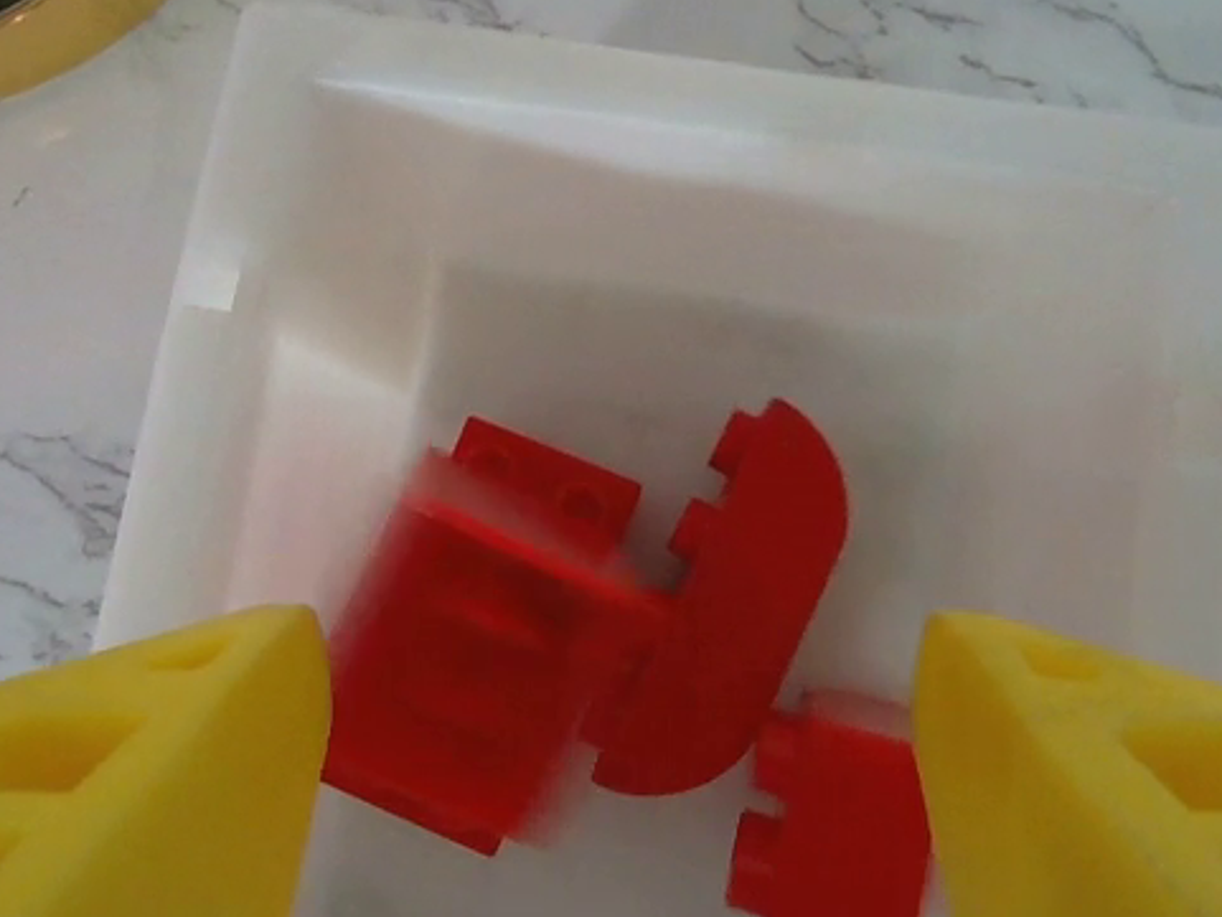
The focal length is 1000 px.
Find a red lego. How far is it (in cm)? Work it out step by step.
Pixel: (758, 547)
Opposite edges: (643, 794), (811, 424)
Size in pixels = √((811 − 643)² + (794 − 424)²) = 406 px
Actual size ≈ 5.8 cm
Distance = focal length × actual size ÷ size in pixels = 1000 × 5.8 ÷ 406 = 14.3 cm
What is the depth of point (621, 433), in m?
0.186
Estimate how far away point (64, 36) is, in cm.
19.6
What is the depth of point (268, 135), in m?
0.117
